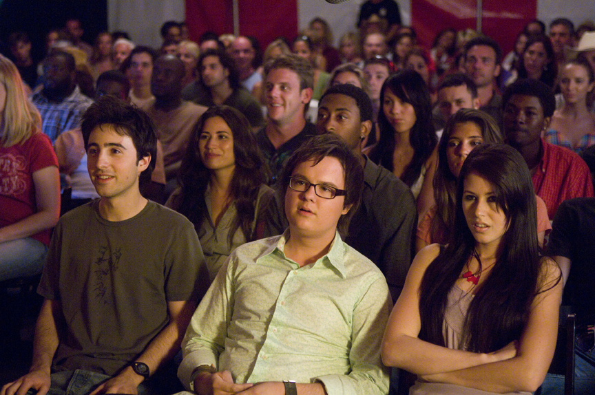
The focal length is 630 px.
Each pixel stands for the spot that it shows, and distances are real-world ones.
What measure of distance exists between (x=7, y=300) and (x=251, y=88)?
12.7 feet

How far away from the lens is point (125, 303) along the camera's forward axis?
1.97 meters

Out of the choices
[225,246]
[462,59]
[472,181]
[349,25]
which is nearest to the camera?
[472,181]

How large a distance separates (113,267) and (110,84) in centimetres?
308

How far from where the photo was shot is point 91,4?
860 cm

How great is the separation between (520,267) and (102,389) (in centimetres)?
125

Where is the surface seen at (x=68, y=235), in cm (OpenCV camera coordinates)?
(-74, 12, 204)

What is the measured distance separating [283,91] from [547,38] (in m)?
2.68

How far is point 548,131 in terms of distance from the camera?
385 cm

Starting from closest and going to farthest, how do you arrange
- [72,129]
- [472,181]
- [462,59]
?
[472,181] → [72,129] → [462,59]

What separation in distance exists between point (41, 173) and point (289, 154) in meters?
1.25

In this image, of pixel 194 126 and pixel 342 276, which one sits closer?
pixel 342 276

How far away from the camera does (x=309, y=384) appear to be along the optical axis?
1688mm

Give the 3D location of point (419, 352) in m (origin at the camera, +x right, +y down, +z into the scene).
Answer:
(0.33, 0.42, 1.68)

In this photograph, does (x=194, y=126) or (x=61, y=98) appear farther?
(x=61, y=98)

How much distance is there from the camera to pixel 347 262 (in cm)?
183

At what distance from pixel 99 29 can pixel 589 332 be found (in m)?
8.19

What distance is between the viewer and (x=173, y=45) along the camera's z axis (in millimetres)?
6637

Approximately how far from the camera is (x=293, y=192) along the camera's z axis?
73.3 inches

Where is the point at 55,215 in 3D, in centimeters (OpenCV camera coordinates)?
(-111, 8, 289)

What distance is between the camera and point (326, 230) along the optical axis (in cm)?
185

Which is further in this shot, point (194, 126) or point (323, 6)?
point (323, 6)

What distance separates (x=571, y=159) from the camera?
2914 mm
